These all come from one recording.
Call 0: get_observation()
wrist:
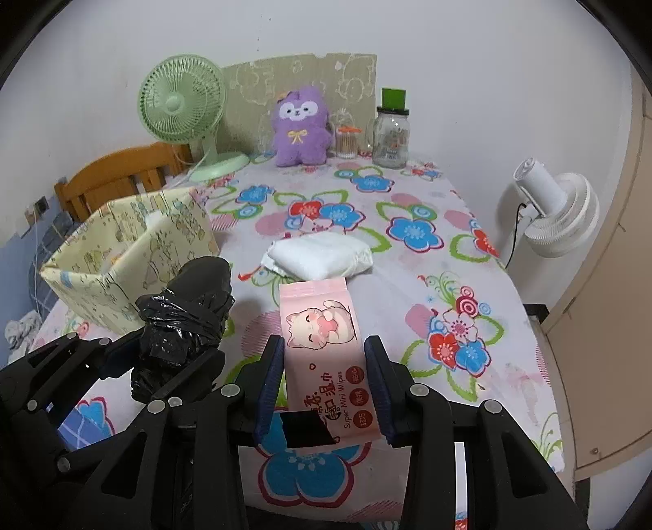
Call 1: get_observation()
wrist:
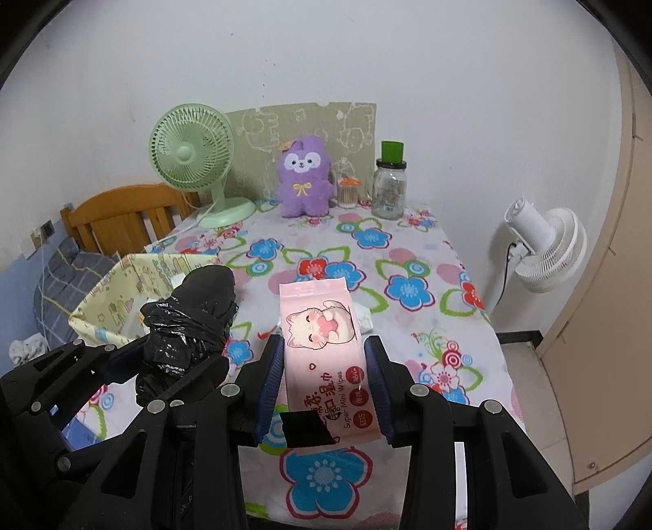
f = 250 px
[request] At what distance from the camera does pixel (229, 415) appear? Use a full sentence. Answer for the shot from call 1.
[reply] Seen from the camera, pixel (229, 415) lies at a depth of 2.7 inches.
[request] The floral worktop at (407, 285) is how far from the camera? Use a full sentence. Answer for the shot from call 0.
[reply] The distance between the lens and the floral worktop at (407, 285) is 10.1 inches.
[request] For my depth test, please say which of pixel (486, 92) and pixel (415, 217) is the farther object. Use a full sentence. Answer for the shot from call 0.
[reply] Of pixel (486, 92) and pixel (415, 217), the camera is farther from pixel (486, 92).
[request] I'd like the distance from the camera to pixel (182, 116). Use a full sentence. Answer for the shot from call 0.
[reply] The depth at pixel (182, 116) is 14.9 inches.
